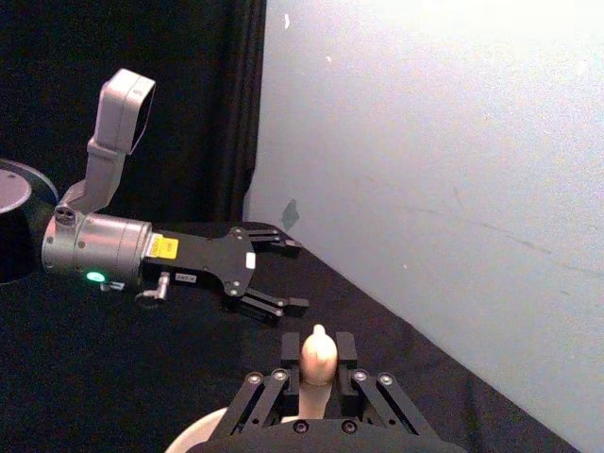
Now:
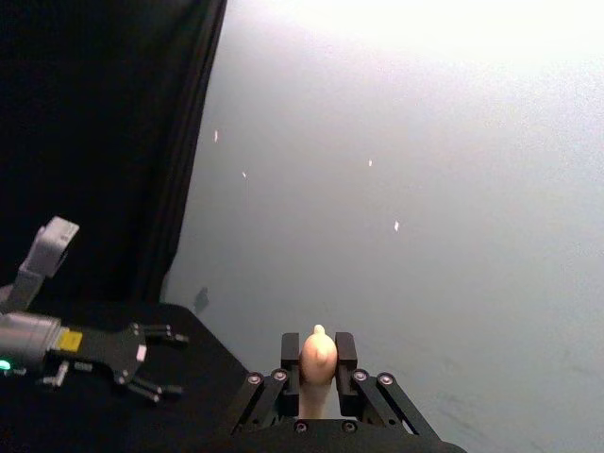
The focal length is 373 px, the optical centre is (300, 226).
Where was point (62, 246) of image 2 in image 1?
[137, 103]
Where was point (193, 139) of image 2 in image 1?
[259, 31]
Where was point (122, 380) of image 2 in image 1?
[234, 292]
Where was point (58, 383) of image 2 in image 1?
[161, 296]
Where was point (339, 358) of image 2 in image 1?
on the gripper
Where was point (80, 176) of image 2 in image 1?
hidden
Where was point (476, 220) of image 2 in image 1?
out of view
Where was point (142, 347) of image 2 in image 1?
[250, 255]
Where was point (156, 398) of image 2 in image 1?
[278, 313]
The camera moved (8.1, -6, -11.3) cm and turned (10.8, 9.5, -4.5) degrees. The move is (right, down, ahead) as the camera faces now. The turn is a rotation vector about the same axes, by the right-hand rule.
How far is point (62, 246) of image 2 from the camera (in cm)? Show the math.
Match in image 1: (137, 103)
Lens distortion: small
With the camera's turn undone = (137, 103) rotated by (-10.8, -9.5, 4.5) degrees = (75, 155)
Parallax in y = 155 - 246 = -91 px
Pixels from centre = 155 - 226 = -71 px
Depth = (focal length · move down - pixels from centre · move ahead) / parallax = (373 · (-6) - (-71) · (-11.3)) / (-91) = (-2238 - 802.3) / (-91) = -3040.3 / (-91) = 33.4 cm
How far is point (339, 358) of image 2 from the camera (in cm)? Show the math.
Match in image 1: it moves with the camera, so can't triangulate
Estimated depth ≈ 15.7 cm
